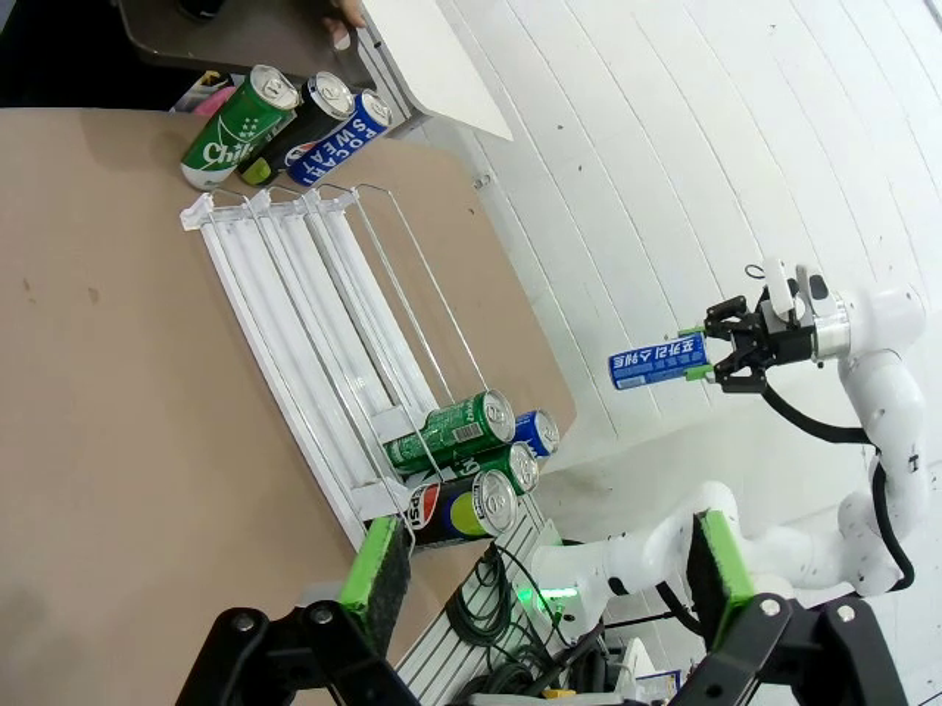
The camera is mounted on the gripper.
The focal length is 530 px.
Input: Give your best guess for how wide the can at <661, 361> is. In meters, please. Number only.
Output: 0.049
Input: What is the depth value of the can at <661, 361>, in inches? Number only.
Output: 25.7
